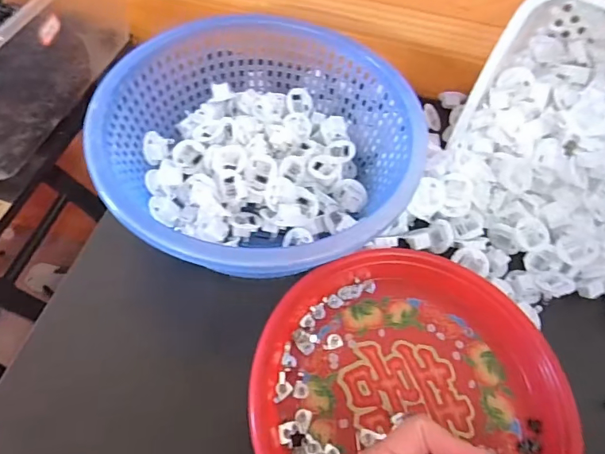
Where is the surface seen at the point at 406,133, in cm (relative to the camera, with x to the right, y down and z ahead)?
(9.3, -8.4, 39.3)

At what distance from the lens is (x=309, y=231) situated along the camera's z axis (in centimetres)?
40.6

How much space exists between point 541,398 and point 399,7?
0.418m

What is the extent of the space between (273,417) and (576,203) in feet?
1.105

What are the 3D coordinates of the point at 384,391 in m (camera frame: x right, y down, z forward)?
(0.066, 0.131, 0.362)

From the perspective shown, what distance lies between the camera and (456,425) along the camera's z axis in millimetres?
353

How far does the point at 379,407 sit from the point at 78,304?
26.8 centimetres

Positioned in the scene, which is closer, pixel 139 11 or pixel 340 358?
pixel 340 358

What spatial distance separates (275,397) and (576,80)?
40.1 centimetres

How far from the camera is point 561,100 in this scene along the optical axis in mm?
422

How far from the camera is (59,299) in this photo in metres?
0.385

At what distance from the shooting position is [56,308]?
1.256ft

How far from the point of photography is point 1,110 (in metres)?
0.462

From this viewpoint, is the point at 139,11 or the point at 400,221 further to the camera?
the point at 139,11

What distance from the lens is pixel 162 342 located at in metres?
0.402

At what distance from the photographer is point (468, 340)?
0.390 meters

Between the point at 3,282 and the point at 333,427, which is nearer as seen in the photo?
the point at 333,427

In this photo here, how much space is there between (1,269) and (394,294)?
0.486 m

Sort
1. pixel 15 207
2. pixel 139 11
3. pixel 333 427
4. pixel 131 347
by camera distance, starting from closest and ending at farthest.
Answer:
pixel 333 427, pixel 131 347, pixel 15 207, pixel 139 11

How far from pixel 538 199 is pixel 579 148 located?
5.9 centimetres

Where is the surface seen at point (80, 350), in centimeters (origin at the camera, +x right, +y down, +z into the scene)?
(-19.1, 10.5, 38.6)

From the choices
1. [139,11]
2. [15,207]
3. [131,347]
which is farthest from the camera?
[139,11]

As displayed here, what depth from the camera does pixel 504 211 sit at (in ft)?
1.445
